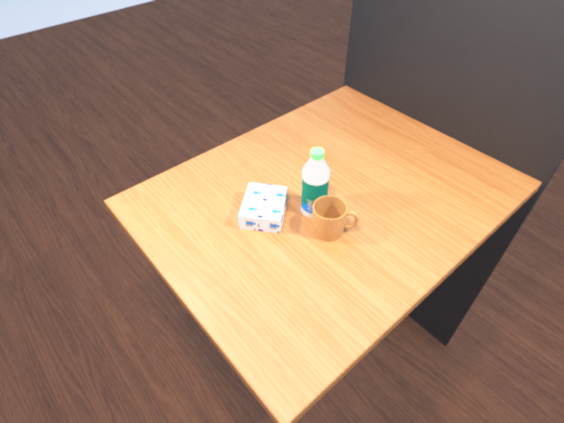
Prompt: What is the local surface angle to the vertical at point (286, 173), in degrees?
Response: 90

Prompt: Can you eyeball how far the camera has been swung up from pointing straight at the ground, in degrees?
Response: 45

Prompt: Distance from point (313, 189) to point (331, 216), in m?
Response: 0.095

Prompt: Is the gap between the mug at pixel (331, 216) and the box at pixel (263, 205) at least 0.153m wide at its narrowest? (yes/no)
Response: No.

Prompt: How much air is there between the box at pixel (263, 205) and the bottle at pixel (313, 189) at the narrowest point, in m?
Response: 0.037

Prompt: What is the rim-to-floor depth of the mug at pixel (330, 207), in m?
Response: 0.070

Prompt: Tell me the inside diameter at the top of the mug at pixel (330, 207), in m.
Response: 0.072

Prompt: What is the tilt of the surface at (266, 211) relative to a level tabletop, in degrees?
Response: 0

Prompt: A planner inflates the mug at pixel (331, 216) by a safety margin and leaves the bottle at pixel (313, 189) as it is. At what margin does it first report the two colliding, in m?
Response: 0.006

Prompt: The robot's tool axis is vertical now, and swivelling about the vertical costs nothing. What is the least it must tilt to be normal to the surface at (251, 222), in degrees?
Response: 89

